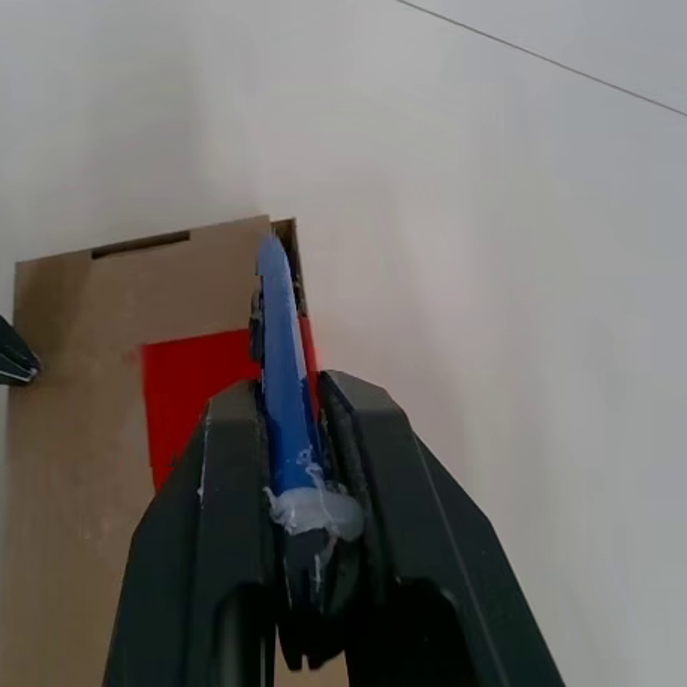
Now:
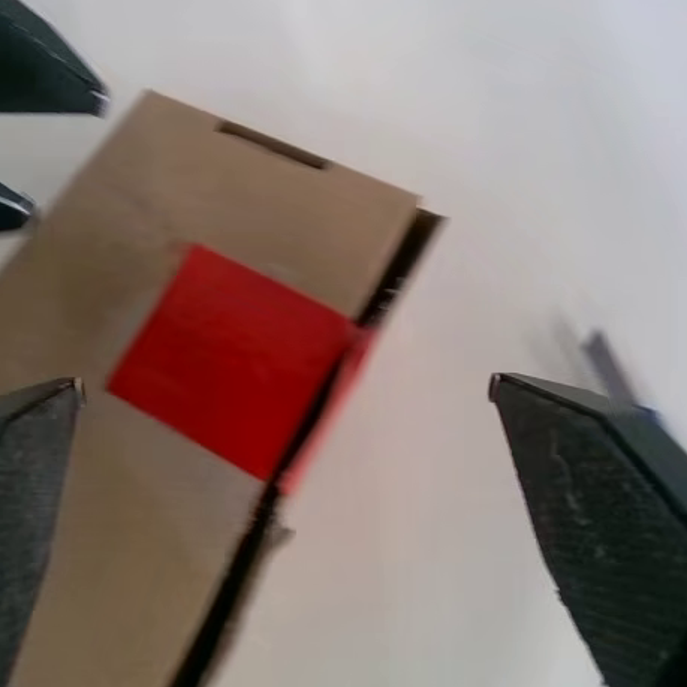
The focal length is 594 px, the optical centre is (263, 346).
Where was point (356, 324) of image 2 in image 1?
moved
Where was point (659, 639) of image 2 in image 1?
on the gripper
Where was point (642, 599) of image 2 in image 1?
on the gripper
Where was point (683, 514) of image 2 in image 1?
on the gripper
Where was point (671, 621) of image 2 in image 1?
on the gripper
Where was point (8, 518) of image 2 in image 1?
on the gripper
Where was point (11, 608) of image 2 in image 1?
on the gripper
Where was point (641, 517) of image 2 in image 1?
on the gripper
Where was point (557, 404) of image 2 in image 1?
on the gripper
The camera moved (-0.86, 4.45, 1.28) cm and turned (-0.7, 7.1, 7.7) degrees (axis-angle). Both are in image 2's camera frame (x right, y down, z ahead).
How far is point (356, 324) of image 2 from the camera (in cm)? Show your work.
Match in image 1: it moved, so can't triangulate
Depth by eye ≈ 13.9 cm
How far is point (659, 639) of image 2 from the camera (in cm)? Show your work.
Match in image 1: it moves with the camera, so can't triangulate
Depth by eye ≈ 6.2 cm
